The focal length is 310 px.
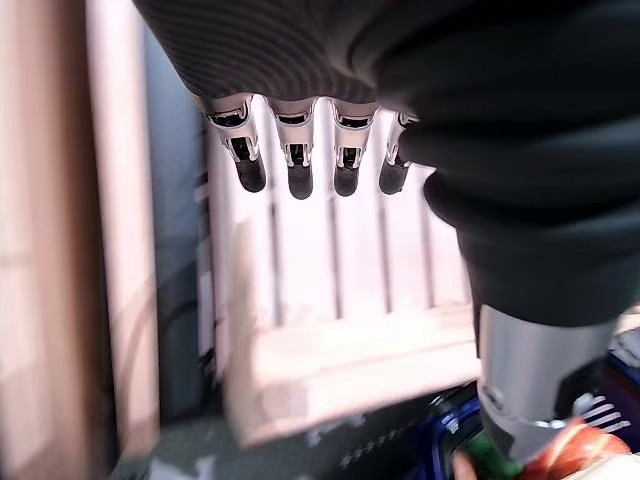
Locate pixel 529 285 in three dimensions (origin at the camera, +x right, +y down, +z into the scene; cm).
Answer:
(4.5, 0.6, 7.1)

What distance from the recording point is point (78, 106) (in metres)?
0.179

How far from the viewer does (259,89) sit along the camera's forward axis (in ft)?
0.287

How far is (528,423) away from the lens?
9.2 centimetres

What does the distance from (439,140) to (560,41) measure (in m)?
0.022

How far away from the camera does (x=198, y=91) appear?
0.091 metres

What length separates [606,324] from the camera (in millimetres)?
72

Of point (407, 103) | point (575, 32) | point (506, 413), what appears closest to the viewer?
point (575, 32)

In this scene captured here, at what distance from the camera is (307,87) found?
0.276ft

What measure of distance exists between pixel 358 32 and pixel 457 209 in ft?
0.132

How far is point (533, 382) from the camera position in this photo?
0.275 ft

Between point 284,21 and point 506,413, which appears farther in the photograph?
point 506,413

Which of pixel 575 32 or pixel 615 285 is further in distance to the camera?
pixel 615 285

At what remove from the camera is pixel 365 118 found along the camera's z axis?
13.4cm

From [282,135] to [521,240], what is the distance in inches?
4.59

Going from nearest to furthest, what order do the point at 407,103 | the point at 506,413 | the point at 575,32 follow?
the point at 575,32
the point at 407,103
the point at 506,413

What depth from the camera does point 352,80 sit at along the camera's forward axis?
7.9cm

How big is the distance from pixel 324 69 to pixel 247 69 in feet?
0.065

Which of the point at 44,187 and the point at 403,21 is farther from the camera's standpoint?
the point at 44,187

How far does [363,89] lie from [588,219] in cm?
6.1

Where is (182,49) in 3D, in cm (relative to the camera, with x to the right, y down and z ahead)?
(-3.4, -4.9, 7.3)

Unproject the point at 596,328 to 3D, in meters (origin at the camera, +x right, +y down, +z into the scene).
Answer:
(0.062, 0.016, 0.072)
